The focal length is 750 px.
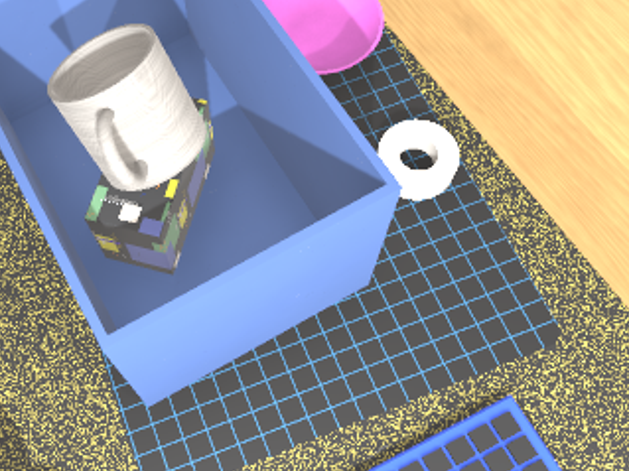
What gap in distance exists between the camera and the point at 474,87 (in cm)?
144.3

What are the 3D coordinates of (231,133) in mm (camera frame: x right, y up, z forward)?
(-74, 90, 660)

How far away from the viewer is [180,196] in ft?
1.850

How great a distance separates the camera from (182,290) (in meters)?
0.599

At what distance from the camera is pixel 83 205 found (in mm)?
625

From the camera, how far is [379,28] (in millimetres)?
685

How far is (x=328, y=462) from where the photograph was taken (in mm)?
556

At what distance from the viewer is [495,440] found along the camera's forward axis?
0.554m

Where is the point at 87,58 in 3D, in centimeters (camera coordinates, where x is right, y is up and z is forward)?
(-16.0, 12.5, 51.5)

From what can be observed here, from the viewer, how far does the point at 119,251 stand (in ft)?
1.911

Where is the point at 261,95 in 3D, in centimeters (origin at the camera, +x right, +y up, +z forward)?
(-4.3, 11.1, 59.6)

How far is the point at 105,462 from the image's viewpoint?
21.46 inches

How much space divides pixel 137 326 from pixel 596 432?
0.356 m
